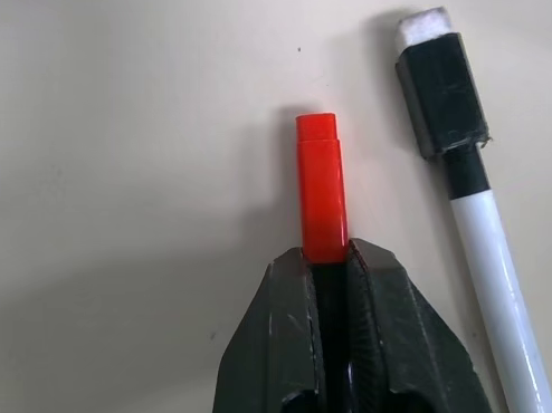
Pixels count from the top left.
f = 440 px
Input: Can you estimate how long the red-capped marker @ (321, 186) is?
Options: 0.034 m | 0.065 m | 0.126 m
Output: 0.034 m
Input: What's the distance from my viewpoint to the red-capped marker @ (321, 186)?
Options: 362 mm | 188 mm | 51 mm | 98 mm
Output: 98 mm
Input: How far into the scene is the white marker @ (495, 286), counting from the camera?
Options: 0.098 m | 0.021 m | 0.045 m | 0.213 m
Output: 0.098 m
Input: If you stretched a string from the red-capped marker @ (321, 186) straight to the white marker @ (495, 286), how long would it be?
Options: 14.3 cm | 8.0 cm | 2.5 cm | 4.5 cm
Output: 4.5 cm
